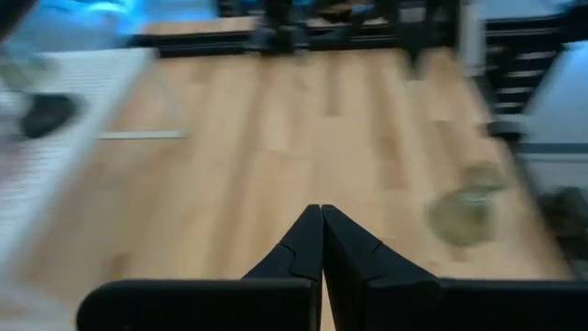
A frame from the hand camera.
- From where this photo was taken, how far away is pixel <256, 163> in millimeters? Number only.
= 470
- Given 290 mm, is pixel <89, 72> nearer the camera than that? Return a boolean.
= false
- depth from camera for the lone holder located at <464, 217>
(in millimeters) Number only.
= 370
- what is distance of pixel <20, 298> to the camera
(in millimeters) Number only.
= 358
- Range to pixel <15, 59> in millimeters? Number only.
= 361
